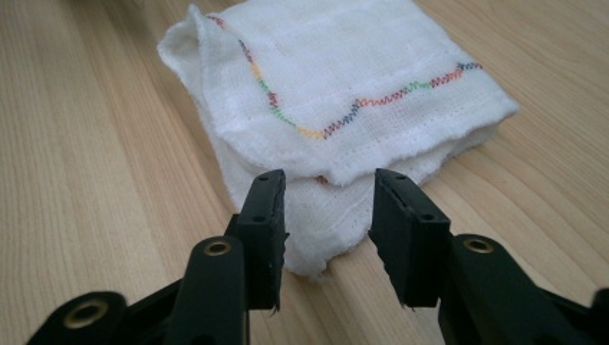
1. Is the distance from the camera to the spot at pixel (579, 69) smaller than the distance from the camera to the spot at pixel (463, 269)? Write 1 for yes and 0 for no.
0
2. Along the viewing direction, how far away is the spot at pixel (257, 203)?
78 mm
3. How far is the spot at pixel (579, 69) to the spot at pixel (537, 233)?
131 mm
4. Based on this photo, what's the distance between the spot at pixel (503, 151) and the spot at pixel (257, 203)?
146 mm
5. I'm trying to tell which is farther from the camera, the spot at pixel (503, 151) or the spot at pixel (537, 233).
the spot at pixel (503, 151)
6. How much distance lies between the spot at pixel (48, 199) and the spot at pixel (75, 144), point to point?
31 mm
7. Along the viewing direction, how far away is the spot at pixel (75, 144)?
158 mm
